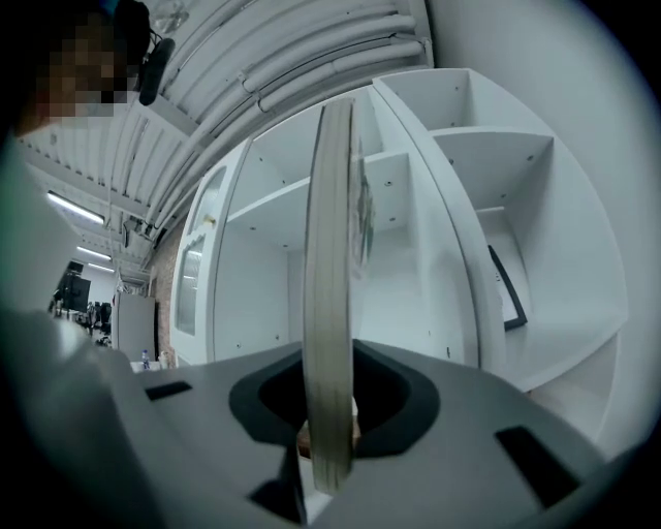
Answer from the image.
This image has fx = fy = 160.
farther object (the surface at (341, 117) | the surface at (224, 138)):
surface at (224, 138)
